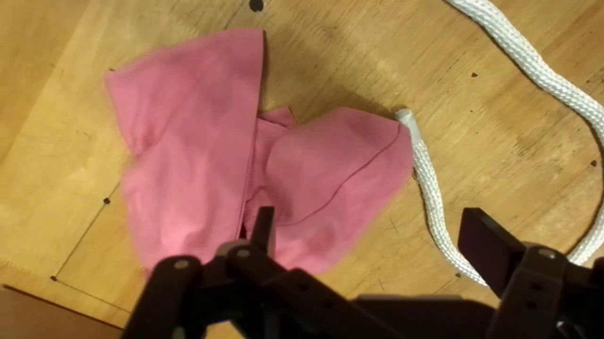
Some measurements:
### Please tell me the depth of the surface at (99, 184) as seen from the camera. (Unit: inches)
11.3

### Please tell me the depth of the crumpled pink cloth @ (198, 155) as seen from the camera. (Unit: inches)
9.8

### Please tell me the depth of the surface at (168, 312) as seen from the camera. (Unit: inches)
3.4

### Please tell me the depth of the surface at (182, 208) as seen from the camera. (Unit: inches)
9.9

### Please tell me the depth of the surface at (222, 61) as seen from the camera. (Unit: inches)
9.6

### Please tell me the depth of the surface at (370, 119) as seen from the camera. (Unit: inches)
9.4

